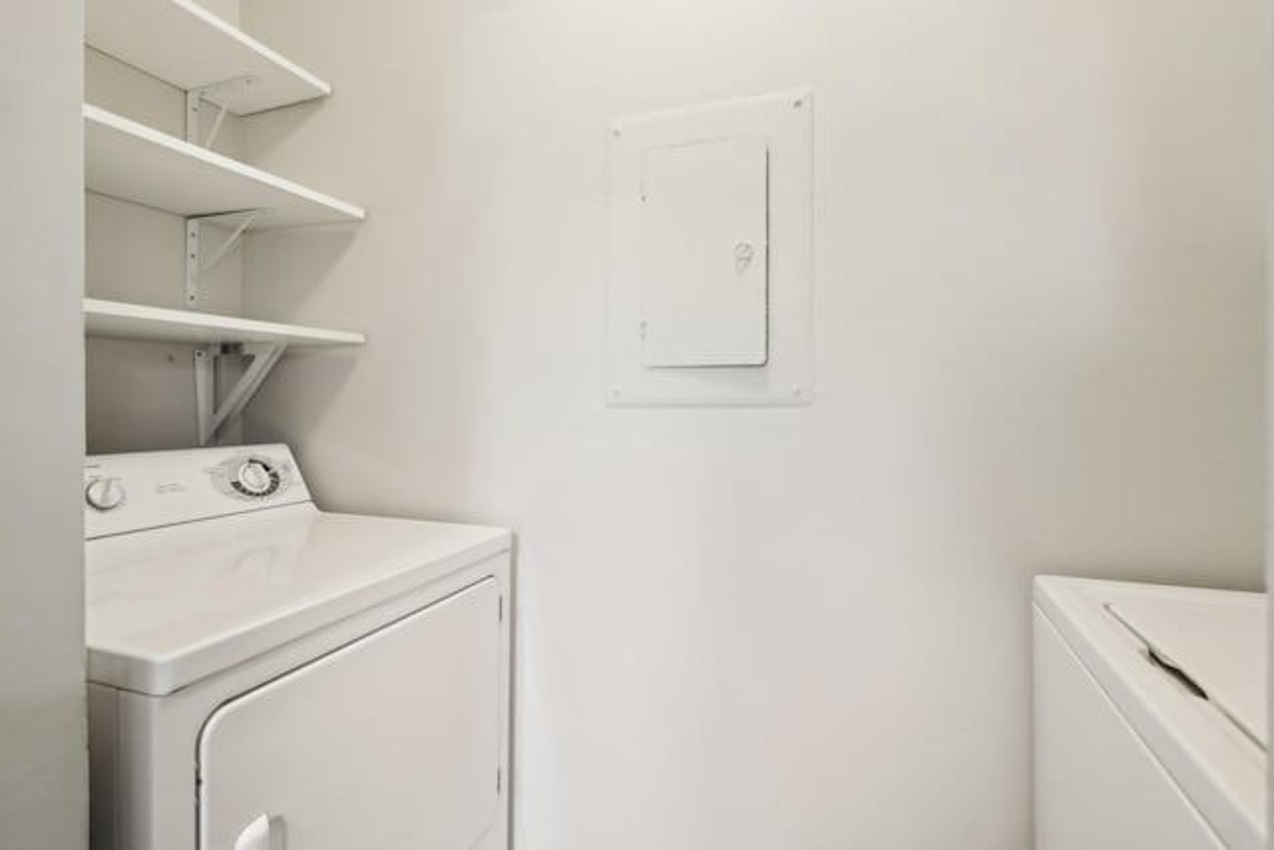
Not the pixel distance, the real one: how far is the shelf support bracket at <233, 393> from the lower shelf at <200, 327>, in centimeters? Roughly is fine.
Roughly 36 centimetres

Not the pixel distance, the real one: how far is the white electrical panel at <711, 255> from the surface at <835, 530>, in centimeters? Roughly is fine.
Roughly 50 centimetres

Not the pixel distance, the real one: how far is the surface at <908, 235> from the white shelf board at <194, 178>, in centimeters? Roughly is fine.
Roughly 119 centimetres

